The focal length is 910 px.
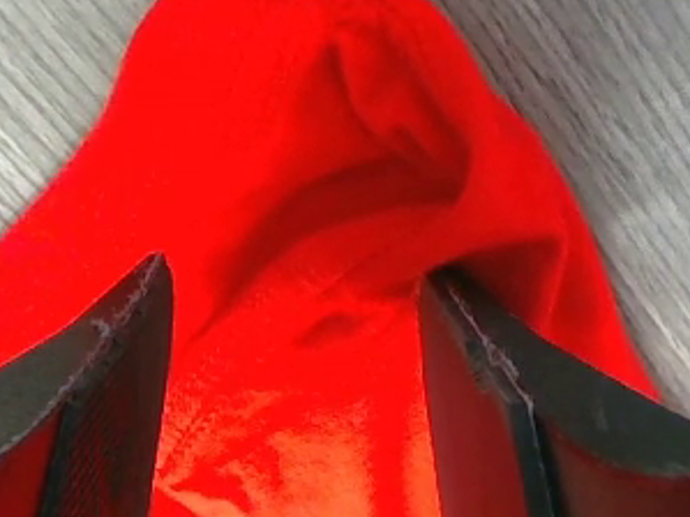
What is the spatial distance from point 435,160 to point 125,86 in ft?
0.163

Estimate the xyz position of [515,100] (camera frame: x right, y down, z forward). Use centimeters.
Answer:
(2.5, -2.3, 13.3)

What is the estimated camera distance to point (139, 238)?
0.510 feet

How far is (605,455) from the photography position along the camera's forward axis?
0.073 m

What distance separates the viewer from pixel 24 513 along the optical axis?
0.073 meters

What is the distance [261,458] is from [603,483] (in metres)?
0.123

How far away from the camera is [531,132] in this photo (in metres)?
0.135

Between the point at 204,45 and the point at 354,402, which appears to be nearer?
the point at 204,45

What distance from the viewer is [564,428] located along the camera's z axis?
0.271ft

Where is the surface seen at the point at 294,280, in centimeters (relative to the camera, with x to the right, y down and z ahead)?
(-0.9, 0.3, 15.1)

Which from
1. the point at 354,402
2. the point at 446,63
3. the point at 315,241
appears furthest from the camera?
the point at 354,402

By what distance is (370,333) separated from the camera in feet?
0.517

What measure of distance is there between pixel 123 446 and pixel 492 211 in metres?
0.061

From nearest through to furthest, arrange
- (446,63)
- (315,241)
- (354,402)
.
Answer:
(446,63) < (315,241) < (354,402)

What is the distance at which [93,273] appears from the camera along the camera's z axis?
6.42 inches

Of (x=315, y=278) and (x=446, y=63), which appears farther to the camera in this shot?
(x=315, y=278)

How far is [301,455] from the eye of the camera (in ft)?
0.582

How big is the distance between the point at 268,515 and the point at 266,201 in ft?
0.244

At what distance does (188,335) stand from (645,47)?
3.57 inches

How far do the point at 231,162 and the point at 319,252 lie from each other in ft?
0.067

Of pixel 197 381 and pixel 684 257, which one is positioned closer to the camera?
pixel 684 257

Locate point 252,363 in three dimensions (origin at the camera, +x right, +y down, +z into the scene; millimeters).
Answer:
(-17, 19, 165)

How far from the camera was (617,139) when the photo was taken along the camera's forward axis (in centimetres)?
13.4
